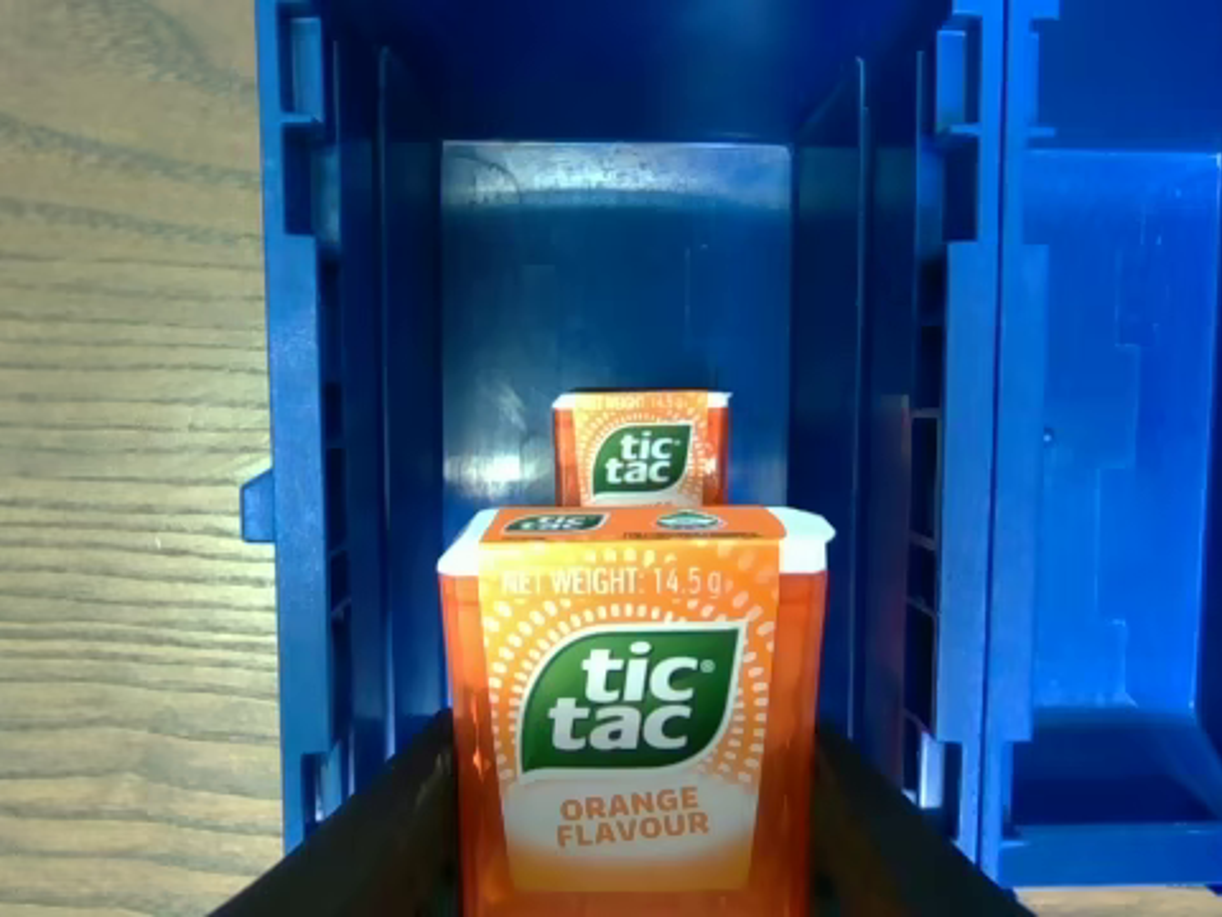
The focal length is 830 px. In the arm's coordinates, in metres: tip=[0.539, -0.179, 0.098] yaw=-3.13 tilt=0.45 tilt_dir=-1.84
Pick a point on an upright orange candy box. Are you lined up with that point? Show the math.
Upright orange candy box: at (637, 727)
Where the gripper would land: (621, 766)
Error right in the image ≈ 0.000 m
Error up in the image ≈ 0.010 m
Image right, in the arm's axes = (cos(yaw), sin(yaw)) = (cos(-3.13), sin(-3.13)) = (-1.000, -0.012)
Image up, in the arm's axes = (-sin(yaw), cos(yaw)) = (0.012, -1.000)
Move = error right · image right + error up · image up = 0.000 · (-1.000, -0.012) + 0.010 · (0.012, -1.000) = (0.000, -0.010) m
Goal = tip + move = (0.539, -0.179) + (0.000, -0.010) = (0.539, -0.189) m
Distance to move = √(0.000² + (-0.010)²) = 0.010 m
Lined up (within 0.02 m)? 0.010 < 0.02, so yes
